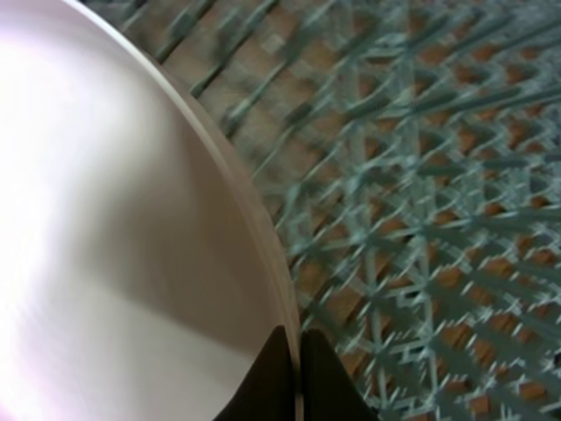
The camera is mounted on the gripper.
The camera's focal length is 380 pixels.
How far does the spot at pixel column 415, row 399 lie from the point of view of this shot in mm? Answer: It's about 346 millimetres away.
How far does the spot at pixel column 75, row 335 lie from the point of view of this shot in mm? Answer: It's about 121 millimetres away.
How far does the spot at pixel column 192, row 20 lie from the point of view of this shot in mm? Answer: It's about 296 millimetres away.
